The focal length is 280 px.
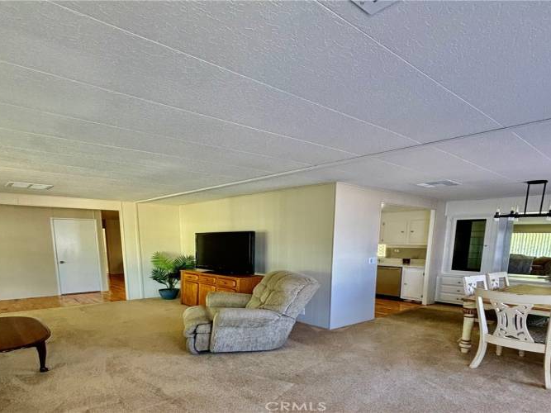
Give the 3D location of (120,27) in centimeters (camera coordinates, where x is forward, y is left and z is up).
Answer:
(104, 57, 66)

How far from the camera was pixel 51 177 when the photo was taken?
3.87m

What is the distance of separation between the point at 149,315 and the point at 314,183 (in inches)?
144

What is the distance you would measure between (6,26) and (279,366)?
3.20 metres

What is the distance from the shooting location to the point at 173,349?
11.1ft

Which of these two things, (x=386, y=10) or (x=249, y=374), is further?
(x=249, y=374)

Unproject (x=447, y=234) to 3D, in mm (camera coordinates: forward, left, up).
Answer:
(6093, -3755, -624)

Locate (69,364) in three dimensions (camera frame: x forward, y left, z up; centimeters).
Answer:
(303, 220, -169)

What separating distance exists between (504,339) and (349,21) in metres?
3.36

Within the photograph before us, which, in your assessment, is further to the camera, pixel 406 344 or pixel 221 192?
pixel 221 192

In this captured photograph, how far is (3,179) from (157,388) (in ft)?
12.3

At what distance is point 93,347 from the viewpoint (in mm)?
3491

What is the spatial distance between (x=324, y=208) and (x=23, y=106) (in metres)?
3.46

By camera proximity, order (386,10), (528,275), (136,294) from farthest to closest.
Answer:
(136,294)
(528,275)
(386,10)

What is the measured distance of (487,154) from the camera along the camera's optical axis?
2575mm

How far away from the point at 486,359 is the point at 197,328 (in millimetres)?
3307

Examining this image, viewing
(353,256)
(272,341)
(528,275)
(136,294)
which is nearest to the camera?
(272,341)

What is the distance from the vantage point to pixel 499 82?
135 centimetres

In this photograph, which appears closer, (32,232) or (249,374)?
(249,374)

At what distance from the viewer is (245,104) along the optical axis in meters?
1.66

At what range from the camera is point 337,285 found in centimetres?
419

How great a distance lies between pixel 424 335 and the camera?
12.9 feet

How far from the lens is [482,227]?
5.71 metres
